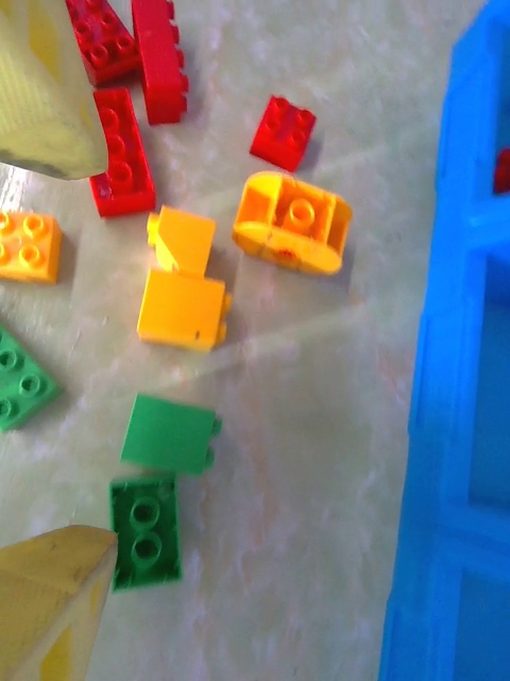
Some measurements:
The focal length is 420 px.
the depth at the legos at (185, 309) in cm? 20.4
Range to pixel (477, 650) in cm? 23.5
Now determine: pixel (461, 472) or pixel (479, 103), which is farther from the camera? pixel (479, 103)
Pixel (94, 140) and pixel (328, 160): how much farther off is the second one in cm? 19.0
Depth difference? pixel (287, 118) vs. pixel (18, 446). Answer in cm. 4.1
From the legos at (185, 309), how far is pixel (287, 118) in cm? 13.7
